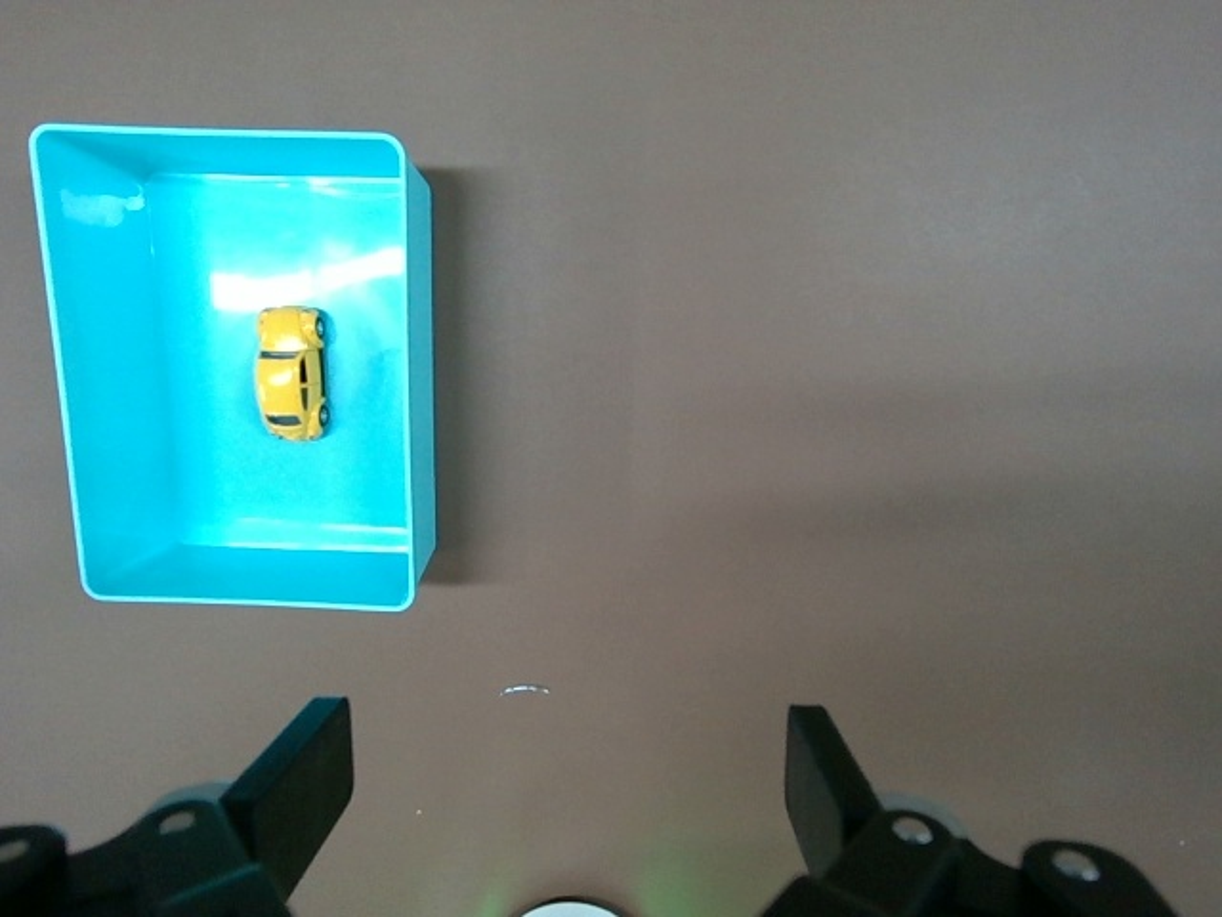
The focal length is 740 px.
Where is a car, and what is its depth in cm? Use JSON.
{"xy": [291, 373], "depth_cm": 55.8}
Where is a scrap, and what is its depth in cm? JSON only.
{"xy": [526, 688], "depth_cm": 64.9}
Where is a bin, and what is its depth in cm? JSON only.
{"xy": [422, 363], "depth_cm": 55.3}
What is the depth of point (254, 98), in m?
0.554
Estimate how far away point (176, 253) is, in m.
0.577
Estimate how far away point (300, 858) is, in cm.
12.9
